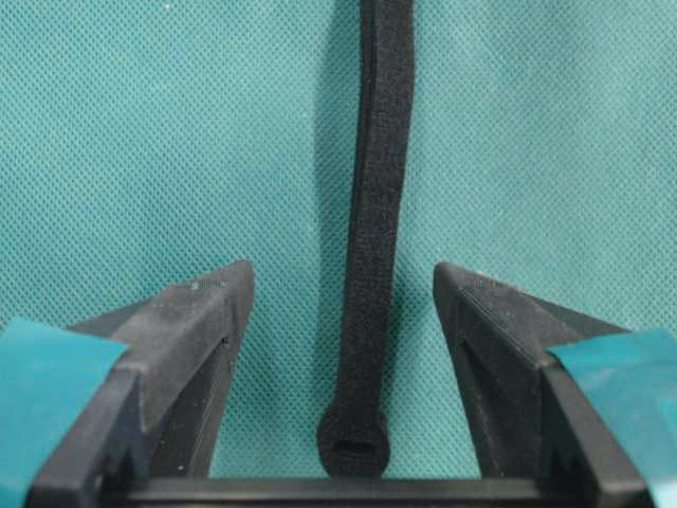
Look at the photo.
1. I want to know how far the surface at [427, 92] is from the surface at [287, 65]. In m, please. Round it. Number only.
0.03
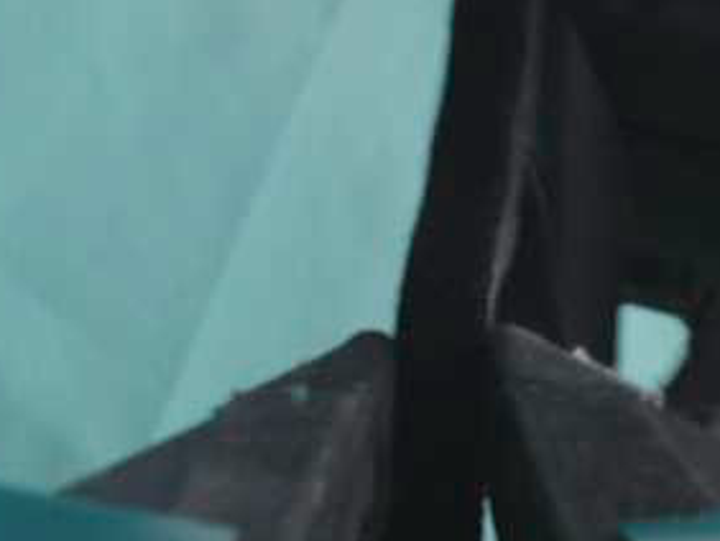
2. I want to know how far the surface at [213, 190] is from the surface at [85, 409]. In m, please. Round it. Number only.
0.10
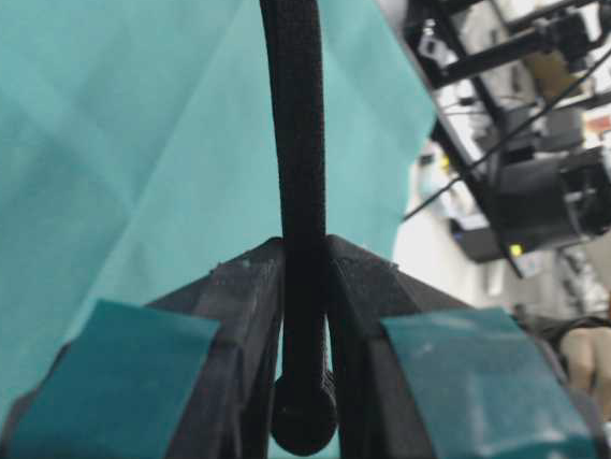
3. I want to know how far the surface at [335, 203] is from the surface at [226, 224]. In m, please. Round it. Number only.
0.15
